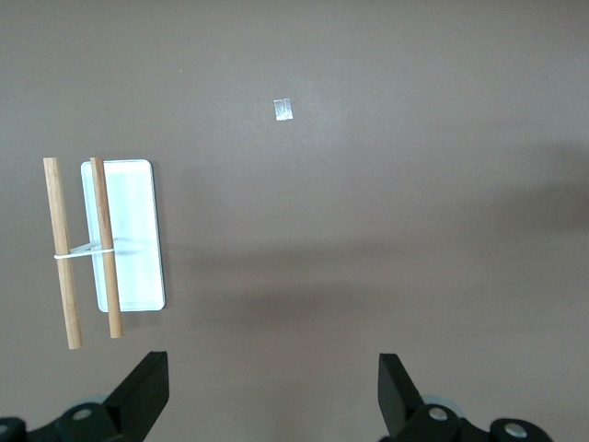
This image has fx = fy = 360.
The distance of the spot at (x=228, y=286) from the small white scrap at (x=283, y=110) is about twenty-nine centimetres.
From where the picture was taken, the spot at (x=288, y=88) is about fifty-three centimetres away.
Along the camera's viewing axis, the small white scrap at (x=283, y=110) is fifty-three centimetres out.
